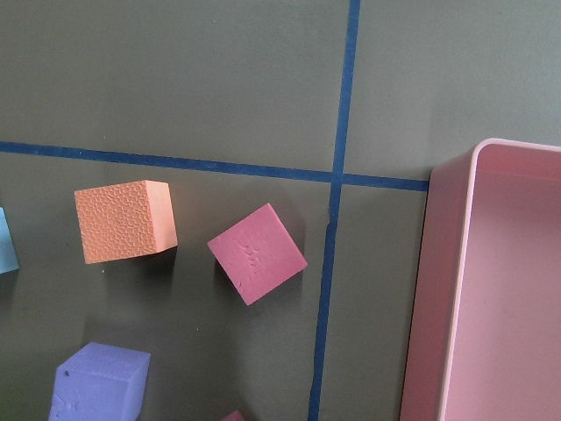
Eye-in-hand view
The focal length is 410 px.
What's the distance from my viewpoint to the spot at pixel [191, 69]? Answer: 38.2 cm.
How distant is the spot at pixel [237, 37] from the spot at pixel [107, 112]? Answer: I'd say 14.3 cm.
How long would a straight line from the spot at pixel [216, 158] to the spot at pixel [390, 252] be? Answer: That's roughly 18.9 cm.
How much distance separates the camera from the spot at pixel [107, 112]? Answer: About 38.4 cm.
